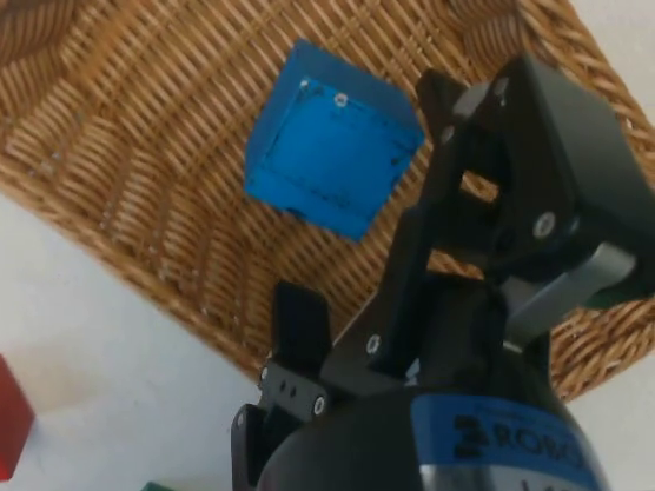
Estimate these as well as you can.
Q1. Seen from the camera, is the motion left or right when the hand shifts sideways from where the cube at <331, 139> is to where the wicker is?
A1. left

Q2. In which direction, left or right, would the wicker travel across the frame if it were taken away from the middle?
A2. left

